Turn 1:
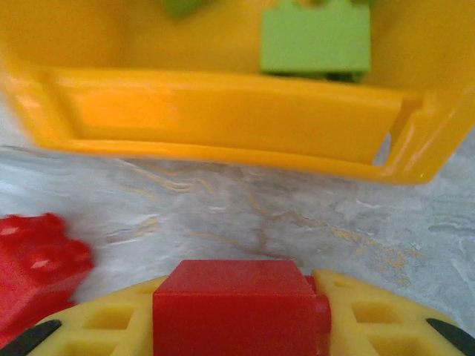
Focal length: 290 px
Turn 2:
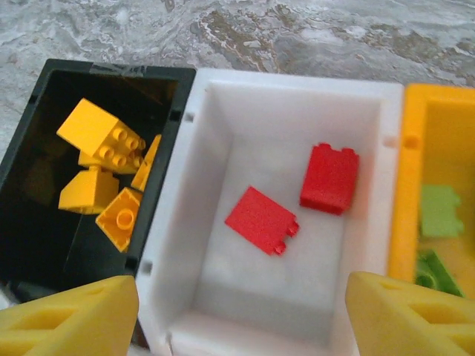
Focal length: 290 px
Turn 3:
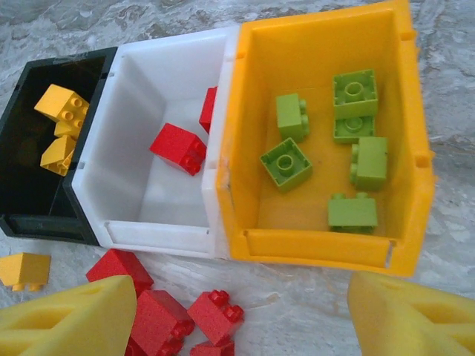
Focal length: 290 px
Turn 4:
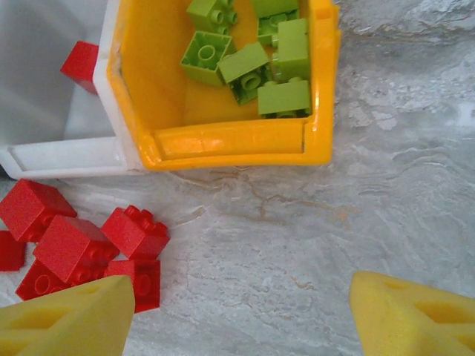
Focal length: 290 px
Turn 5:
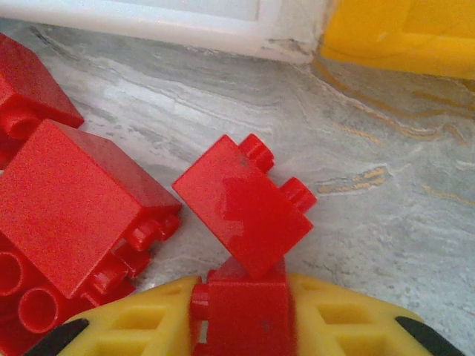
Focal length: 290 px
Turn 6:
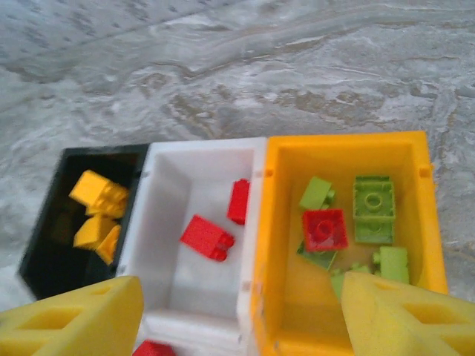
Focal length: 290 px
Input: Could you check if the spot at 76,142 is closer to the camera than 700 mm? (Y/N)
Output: Y.
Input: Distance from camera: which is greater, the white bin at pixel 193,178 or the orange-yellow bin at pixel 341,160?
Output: white bin
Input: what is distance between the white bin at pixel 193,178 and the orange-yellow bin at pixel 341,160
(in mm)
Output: 170
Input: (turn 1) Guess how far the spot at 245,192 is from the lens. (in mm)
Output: 116
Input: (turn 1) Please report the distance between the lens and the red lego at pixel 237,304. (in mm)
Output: 66
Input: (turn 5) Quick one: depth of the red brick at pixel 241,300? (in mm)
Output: 68
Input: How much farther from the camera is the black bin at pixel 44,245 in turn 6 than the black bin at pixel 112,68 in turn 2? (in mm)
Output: 106
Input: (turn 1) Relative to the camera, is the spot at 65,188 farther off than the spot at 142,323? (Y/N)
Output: Y.
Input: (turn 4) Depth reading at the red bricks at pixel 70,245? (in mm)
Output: 194
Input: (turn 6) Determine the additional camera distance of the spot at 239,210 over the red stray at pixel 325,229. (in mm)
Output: 46
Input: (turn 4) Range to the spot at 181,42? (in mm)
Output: 231
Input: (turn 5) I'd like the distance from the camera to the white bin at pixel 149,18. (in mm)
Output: 76
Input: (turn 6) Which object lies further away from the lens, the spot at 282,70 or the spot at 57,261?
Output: spot at 282,70
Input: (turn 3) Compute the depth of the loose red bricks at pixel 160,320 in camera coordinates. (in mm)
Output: 213
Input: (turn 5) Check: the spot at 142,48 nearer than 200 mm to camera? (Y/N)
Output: Y.
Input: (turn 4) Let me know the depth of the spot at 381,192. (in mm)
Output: 180
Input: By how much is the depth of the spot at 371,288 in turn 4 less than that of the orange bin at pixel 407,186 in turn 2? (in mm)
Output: 59
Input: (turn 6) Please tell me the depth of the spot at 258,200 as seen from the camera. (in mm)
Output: 232
